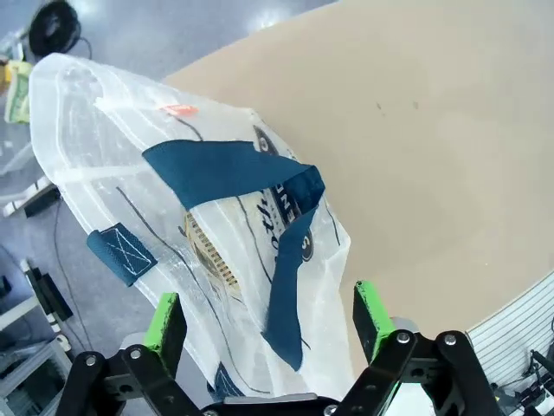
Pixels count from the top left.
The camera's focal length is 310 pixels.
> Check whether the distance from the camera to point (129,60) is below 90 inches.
Yes
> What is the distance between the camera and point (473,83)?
15.6 inches
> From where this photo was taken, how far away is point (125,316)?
55.3 inches
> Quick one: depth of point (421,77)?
15.7 inches
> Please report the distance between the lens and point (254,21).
42.8 inches
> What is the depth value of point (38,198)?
48.4 inches
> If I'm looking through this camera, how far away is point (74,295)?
54.9 inches
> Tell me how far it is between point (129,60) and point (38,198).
32.3 inches
